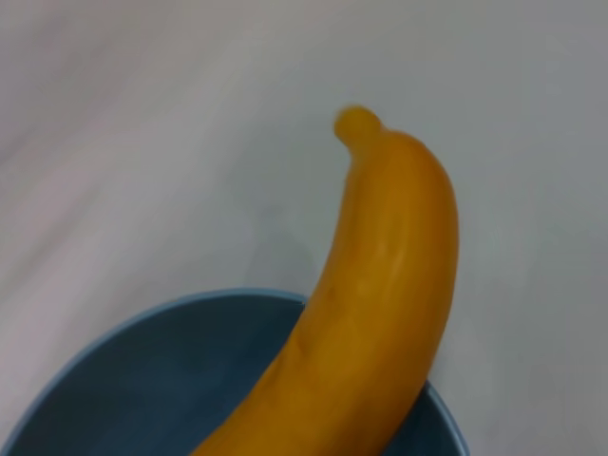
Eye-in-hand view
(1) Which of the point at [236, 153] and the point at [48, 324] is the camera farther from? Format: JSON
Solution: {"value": "point at [236, 153]"}
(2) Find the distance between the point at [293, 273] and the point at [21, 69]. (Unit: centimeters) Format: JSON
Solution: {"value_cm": 26.5}
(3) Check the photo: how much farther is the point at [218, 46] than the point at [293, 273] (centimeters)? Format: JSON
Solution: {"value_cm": 11.2}
